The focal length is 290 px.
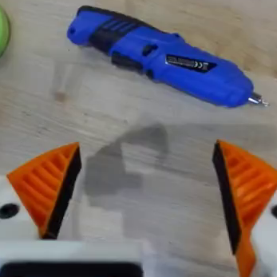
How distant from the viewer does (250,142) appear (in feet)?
1.097

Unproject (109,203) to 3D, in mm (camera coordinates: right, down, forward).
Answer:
(-33, 74, 334)

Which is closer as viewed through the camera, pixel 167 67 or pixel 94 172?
pixel 167 67

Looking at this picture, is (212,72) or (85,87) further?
(85,87)

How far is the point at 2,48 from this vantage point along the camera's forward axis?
1.097 ft

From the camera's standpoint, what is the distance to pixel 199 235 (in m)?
0.332

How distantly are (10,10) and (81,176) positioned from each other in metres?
0.213

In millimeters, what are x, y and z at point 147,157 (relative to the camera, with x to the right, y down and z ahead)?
(10, 21, 335)

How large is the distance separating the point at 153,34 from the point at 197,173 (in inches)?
6.30

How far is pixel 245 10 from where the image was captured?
1.112 feet

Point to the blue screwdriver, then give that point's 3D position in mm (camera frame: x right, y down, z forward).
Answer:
[157, 63], at (20, -77, 299)

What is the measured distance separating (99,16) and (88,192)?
19.4cm

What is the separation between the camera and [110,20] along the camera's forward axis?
304mm

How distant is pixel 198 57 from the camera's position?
0.292 meters

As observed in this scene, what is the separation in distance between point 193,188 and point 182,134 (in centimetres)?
6.3

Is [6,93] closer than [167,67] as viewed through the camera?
No

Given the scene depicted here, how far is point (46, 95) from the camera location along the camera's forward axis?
33.8 centimetres

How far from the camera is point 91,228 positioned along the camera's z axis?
334 mm
